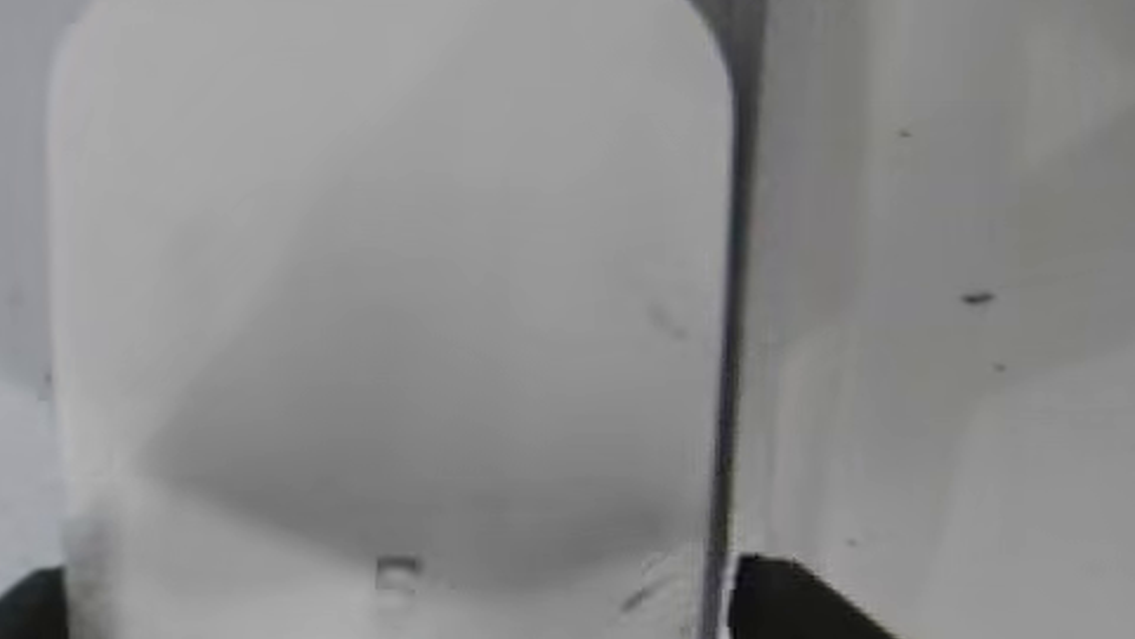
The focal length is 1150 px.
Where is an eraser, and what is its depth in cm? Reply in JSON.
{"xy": [390, 298], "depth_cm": 10.4}
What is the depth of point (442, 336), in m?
0.105
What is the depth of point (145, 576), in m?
0.109
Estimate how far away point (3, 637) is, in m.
0.099
